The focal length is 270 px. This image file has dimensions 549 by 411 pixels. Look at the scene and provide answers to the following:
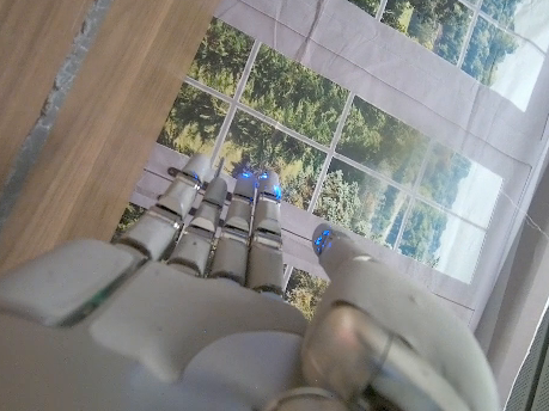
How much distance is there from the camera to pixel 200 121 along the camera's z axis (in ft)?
1.496

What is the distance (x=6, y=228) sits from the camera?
180mm

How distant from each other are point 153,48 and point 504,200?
713 mm

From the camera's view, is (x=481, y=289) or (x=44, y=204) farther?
(x=481, y=289)

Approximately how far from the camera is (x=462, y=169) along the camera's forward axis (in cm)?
57.3

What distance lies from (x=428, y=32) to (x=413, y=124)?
17.6cm

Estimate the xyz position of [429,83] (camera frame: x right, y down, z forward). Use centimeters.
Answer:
(31.4, -22.8, 55.8)

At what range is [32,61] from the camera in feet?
0.493

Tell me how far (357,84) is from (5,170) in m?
0.523

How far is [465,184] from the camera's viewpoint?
575 millimetres

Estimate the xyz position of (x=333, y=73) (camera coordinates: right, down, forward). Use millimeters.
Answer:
(109, -228, 514)

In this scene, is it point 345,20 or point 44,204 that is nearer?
point 44,204

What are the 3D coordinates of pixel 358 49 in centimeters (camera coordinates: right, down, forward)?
(15.9, -27.4, 52.6)

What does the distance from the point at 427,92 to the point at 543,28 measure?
1.081ft

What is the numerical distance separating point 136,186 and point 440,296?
62.1 centimetres

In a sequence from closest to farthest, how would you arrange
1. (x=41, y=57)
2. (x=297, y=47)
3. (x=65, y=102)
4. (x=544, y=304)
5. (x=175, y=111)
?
(x=41, y=57) < (x=65, y=102) < (x=175, y=111) < (x=297, y=47) < (x=544, y=304)

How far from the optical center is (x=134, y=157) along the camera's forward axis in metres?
0.368

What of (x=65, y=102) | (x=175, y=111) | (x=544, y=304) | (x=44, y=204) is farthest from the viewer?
(x=544, y=304)

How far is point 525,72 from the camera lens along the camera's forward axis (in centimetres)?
60.9

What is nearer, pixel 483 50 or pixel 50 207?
pixel 50 207

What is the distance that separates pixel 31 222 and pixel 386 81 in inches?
22.74

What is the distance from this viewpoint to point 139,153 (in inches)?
14.96

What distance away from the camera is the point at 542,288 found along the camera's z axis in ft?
1.907
